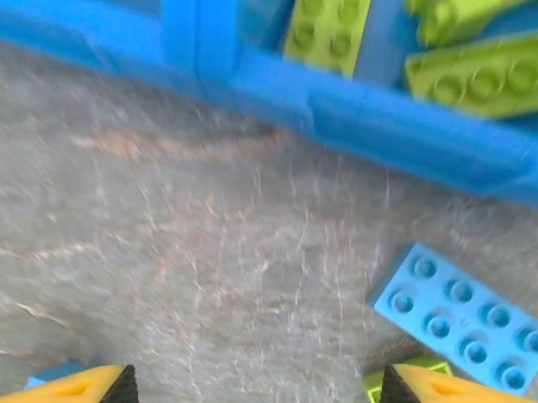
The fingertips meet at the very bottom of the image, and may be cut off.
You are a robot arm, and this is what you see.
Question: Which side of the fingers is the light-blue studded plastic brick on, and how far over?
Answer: Right by 0.079 m.

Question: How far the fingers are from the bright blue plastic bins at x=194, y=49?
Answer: Roughly 0.107 m.

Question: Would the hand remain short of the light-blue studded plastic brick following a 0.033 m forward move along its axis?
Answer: Yep.

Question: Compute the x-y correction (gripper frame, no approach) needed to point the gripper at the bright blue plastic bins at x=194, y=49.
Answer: Left by 0.021 m, then up by 0.054 m.

